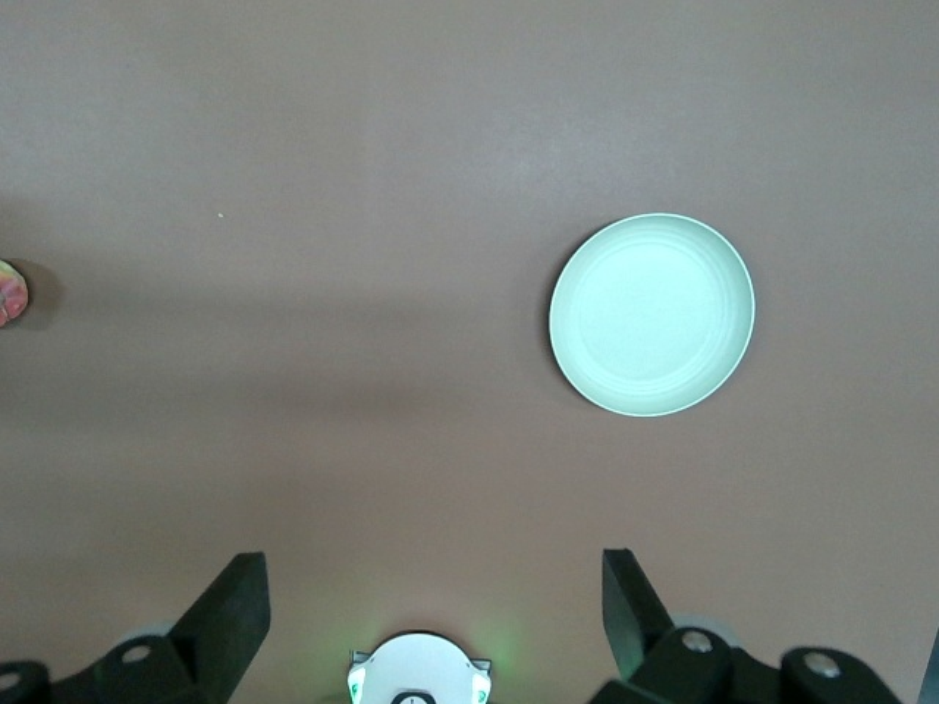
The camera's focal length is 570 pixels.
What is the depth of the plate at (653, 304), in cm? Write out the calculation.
Real size ≈ 22.4 cm
Edges: (577, 389), (725, 241)
Size in pixels = √((725 − 577)² + (389 − 241)²) = 209 px
Depth = focal length × real size ÷ size in pixels = 570 × 22.4 ÷ 209 = 61.1 cm
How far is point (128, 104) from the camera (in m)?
0.585
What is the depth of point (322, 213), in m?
0.611
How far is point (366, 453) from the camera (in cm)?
67.6
